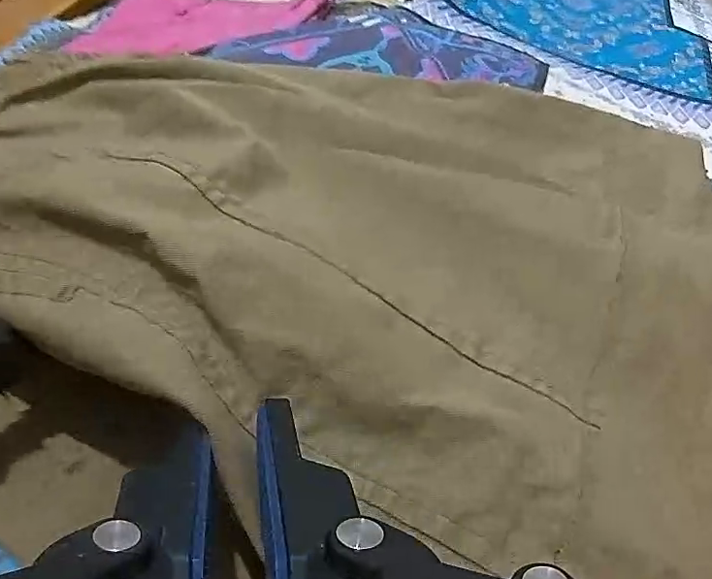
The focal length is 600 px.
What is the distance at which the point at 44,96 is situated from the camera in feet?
0.776

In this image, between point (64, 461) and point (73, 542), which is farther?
point (64, 461)

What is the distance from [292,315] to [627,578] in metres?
0.112

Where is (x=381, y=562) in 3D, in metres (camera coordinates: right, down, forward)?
(0.005, 0.036, 0.074)

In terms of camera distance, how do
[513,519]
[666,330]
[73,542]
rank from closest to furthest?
[73,542]
[513,519]
[666,330]

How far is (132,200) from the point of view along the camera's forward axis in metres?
0.167

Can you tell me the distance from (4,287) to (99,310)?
0.030 metres

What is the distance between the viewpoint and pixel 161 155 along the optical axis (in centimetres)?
19.0

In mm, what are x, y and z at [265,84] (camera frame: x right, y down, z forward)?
(-36, -87, 243)

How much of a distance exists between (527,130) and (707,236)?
108 mm

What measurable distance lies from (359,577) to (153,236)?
0.114 metres

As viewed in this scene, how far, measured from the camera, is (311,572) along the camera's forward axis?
75 millimetres

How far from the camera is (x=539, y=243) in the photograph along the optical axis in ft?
0.670

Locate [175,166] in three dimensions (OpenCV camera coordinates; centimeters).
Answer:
(-5.8, -4.0, 18.6)

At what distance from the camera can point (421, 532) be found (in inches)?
5.09

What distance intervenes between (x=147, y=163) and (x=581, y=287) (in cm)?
15.3

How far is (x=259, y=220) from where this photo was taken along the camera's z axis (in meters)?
0.177

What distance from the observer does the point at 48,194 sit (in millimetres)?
158

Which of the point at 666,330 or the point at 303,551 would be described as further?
the point at 666,330

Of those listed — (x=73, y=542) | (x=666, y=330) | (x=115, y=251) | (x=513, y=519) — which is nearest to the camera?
(x=73, y=542)

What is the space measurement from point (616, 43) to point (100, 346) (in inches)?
19.12

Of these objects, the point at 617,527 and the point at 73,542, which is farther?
the point at 617,527

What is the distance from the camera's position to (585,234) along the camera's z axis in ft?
0.707
